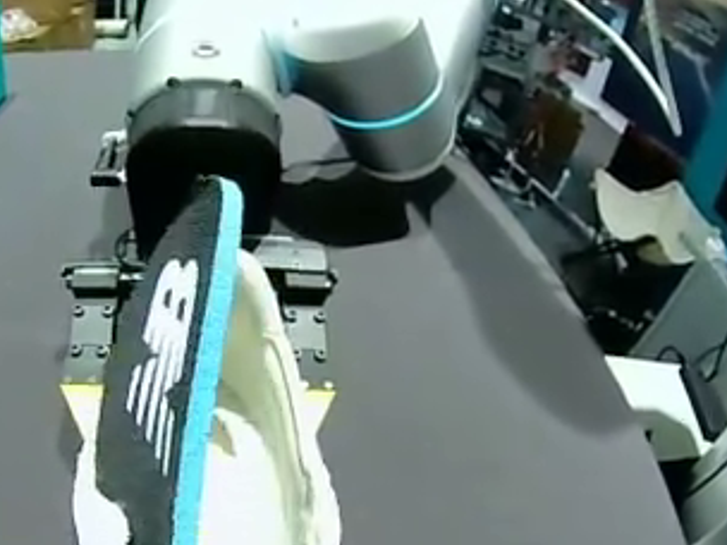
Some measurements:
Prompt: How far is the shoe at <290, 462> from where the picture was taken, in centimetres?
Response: Estimated at 15.3 cm.

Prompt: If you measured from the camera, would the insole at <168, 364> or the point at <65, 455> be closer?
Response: Going with the insole at <168, 364>.

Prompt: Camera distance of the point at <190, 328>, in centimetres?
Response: Depth: 12.3 cm.

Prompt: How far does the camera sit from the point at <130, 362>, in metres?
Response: That's 0.137 m.

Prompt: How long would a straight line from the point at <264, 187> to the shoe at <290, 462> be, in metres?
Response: 0.117 m

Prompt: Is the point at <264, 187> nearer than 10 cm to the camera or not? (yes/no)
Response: No

